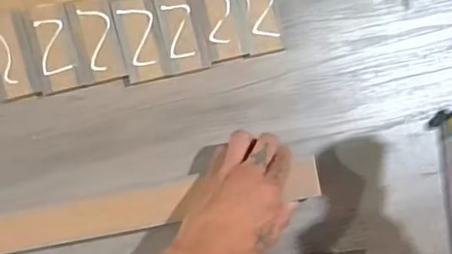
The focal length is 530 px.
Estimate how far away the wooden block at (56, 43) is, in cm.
49.0
